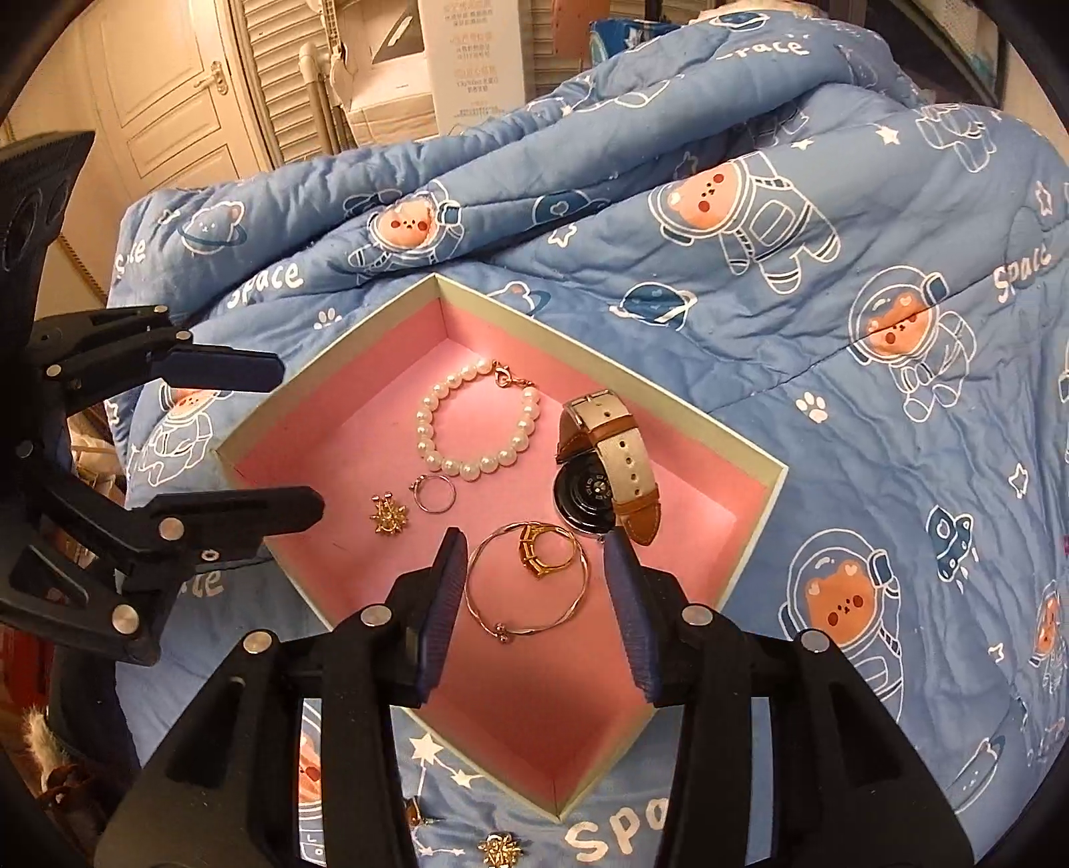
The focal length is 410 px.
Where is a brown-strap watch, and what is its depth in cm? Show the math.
Position in the image: (599, 423)
Opposite edges: (564, 405), (659, 504)
Apparent span = sqrt((659 - 564)^2 + (504 - 405)^2) = 137 px
True span: about 5.0 cm
Depth = focal length * true span / apparent span = 410 * 5.0 / 137 = 15.0 cm
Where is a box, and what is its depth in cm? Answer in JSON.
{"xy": [543, 712], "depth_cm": 13.5}
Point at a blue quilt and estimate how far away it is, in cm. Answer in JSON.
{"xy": [743, 209], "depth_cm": 18.2}
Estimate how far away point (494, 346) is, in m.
0.22
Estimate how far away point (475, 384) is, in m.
0.23
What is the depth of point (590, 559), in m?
0.17
